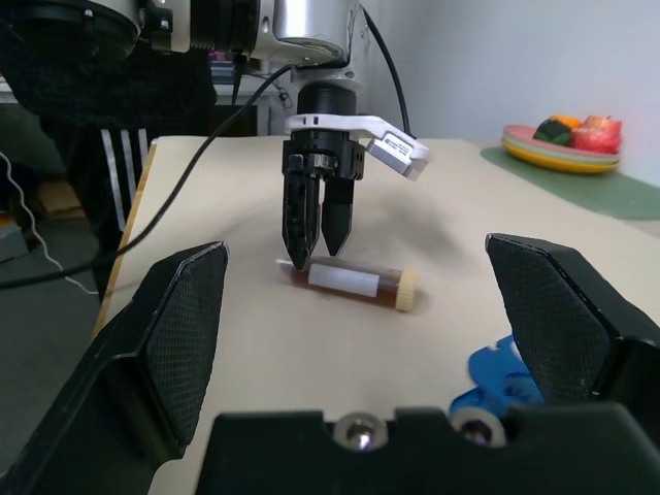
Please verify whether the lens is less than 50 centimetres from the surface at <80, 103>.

No

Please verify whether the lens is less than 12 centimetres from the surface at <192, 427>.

Yes

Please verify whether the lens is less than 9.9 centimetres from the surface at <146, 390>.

Yes

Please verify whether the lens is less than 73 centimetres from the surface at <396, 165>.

Yes

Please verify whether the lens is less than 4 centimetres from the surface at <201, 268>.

No

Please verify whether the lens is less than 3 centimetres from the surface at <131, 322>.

No

